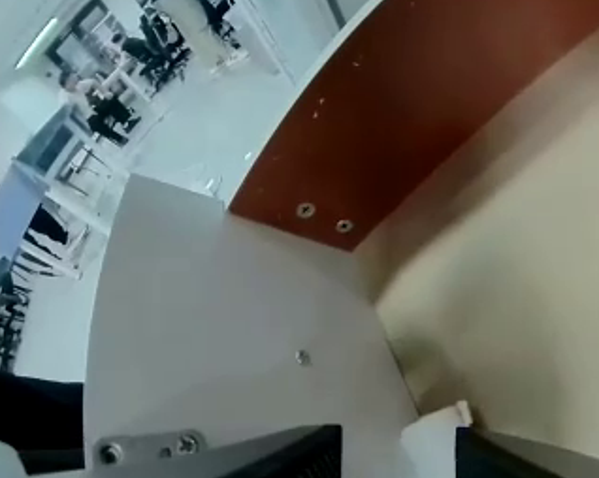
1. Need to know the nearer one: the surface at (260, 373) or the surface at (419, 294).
surface at (260, 373)
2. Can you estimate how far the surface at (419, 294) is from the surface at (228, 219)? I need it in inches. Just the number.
4.9
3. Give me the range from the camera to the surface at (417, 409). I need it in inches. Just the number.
5.4
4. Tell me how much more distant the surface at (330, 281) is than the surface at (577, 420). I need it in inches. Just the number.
4.8
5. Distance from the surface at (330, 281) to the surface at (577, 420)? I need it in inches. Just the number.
6.3
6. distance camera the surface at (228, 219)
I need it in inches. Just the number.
7.0
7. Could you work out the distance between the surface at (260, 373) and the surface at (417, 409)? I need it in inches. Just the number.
3.8
